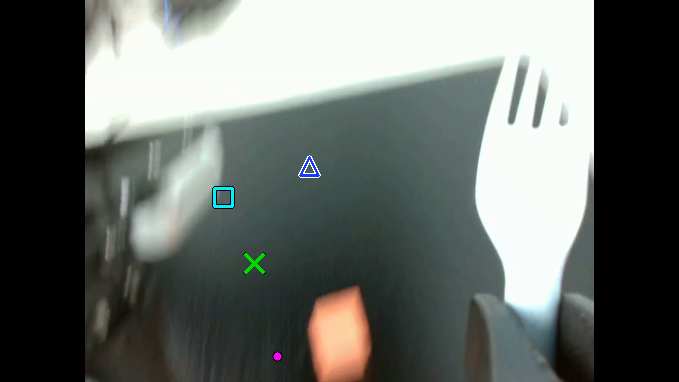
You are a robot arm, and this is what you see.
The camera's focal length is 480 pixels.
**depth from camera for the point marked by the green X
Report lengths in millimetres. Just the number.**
447

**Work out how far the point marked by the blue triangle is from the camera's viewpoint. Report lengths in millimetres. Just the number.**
510

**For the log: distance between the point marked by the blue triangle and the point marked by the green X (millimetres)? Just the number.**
122

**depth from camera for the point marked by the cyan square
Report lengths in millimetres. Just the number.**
498

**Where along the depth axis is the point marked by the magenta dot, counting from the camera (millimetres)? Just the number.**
391

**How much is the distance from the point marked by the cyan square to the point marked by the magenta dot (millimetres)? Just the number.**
181

